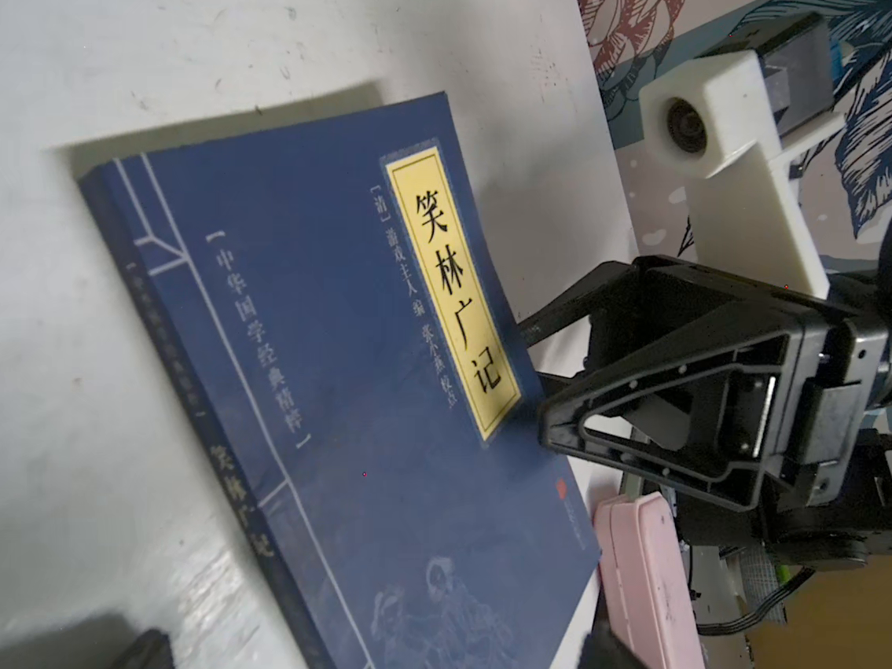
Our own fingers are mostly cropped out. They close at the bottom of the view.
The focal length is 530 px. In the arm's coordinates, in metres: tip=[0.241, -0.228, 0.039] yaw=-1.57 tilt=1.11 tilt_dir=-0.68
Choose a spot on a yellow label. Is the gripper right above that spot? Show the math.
Yellow label: at (417, 175)
Going straight down, the gripper lands at: (240, 635)
Gap right in the picture ≈ 0.045 m
Gap up in the picture ≈ 0.123 m
Picture right, in the arm's axes = (cos(yaw), sin(yaw)) = (cos(-1.57), sin(-1.57)) = (0.001, -1.000)
Picture up, in the arm's axes = (-sin(yaw), cos(yaw)) = (1.000, 0.001)
Move = gap right * picture right + gap up * picture up = 0.045 * (0.001, -1.000) + 0.123 * (1.000, 0.001) = (0.123, -0.045) m
Target = tip + move = (0.241, -0.228) + (0.123, -0.045) = (0.364, -0.273) m
Length of the move = sqrt(0.123^2 + (-0.045)^2) = 0.131 m
Lined up (within 0.02 m)? 0.131 >= 0.02, so no
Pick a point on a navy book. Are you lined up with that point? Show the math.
Navy book: at (297, 244)
Going straight down, the gripper lands at: (240, 635)
Gap right in the picture ≈ -0.001 m
Gap up in the picture ≈ 0.082 m
Picture right, in the arm's axes = (cos(yaw), sin(yaw)) = (cos(-1.57), sin(-1.57)) = (0.001, -1.000)
Picture up, in the arm's axes = (-sin(yaw), cos(yaw)) = (1.000, 0.001)
Move = gap right * picture right + gap up * picture up = -0.001 * (0.001, -1.000) + 0.082 * (1.000, 0.001) = (0.082, 0.001) m
Target = tip + move = (0.241, -0.228) + (0.082, 0.001) = (0.323, -0.227) m
Length of the move = sqrt(0.082^2 + 0.001^2) = 0.082 m
Lined up (within 0.02 m)? 0.082 >= 0.02, so no
